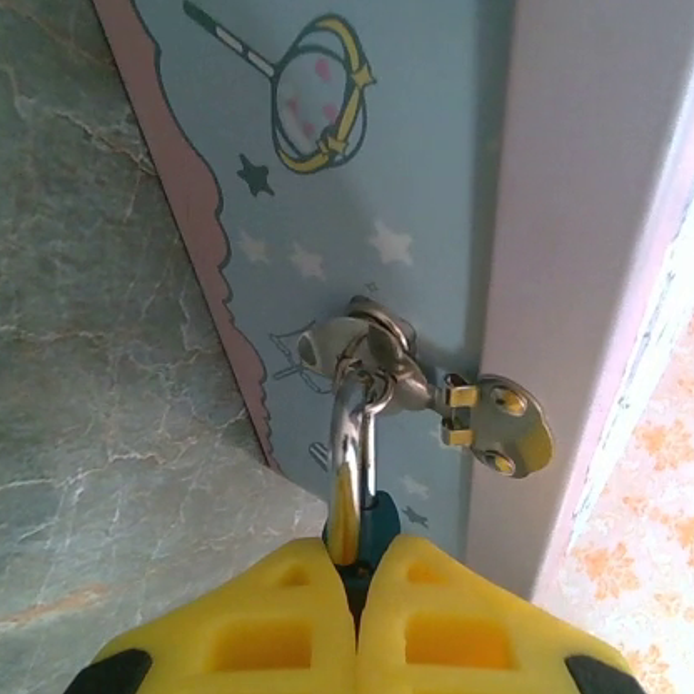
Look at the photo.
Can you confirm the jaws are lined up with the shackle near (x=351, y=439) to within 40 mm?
Yep

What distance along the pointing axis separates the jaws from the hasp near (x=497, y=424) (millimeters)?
6 mm

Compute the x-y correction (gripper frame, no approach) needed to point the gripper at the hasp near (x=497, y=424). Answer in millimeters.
Right 19 mm, up 23 mm

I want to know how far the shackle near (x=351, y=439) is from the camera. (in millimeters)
85 mm

